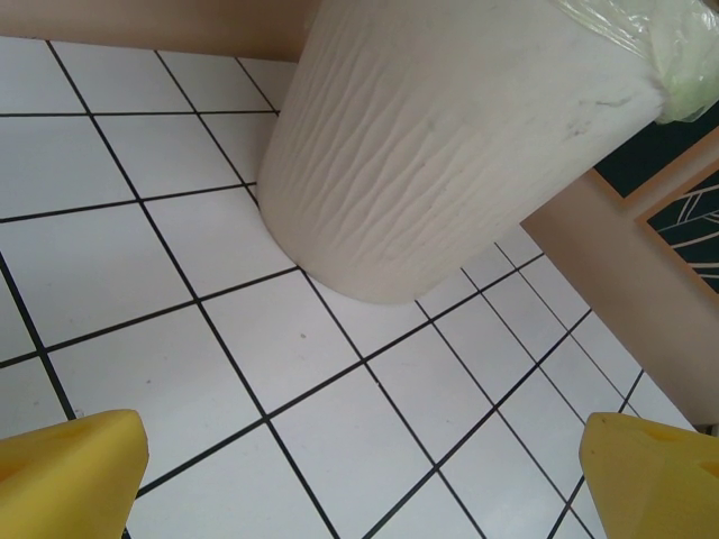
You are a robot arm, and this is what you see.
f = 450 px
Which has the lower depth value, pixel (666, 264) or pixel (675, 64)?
Pixel (675, 64).
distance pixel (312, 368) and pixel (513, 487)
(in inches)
7.8 inches.
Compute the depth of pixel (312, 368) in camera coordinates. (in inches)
13.5 inches.
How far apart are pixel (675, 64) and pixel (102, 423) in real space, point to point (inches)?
11.7 inches.
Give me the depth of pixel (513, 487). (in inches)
14.6 inches.
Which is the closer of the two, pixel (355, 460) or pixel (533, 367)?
Pixel (355, 460).
